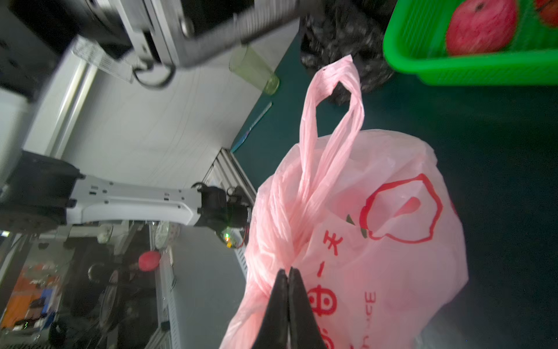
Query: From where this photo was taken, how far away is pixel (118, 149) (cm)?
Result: 62
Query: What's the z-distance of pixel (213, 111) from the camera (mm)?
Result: 670
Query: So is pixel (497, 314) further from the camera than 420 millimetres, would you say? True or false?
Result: False
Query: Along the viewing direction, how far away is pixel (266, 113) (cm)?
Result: 63
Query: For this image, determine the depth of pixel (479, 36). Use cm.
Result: 27
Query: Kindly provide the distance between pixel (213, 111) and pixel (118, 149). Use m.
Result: 0.32
